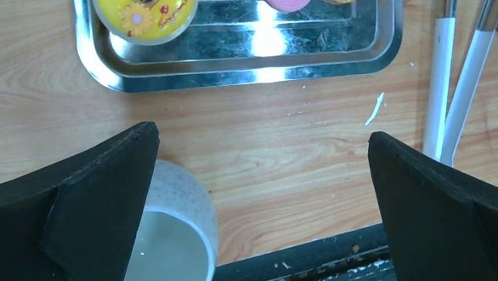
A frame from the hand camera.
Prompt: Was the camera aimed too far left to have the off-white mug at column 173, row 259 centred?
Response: No

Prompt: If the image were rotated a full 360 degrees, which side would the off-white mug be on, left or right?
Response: Left

